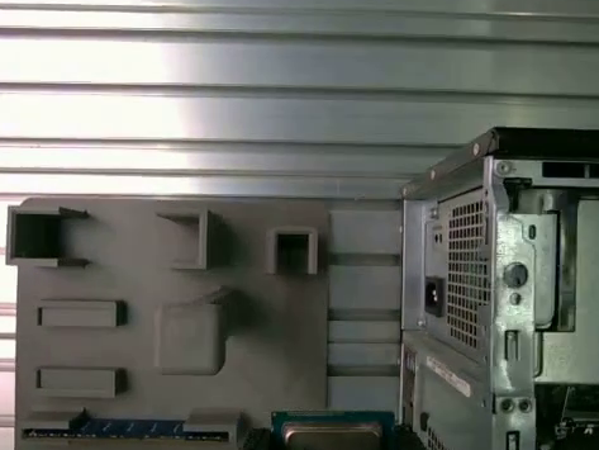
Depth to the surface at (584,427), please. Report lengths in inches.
13.2 in
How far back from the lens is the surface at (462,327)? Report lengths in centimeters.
26.4 cm
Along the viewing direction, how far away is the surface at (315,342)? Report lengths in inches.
13.8 in
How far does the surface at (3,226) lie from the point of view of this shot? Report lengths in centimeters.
36.0 cm
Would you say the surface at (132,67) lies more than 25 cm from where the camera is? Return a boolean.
True
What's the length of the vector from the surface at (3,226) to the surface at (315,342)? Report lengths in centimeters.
24.0 cm
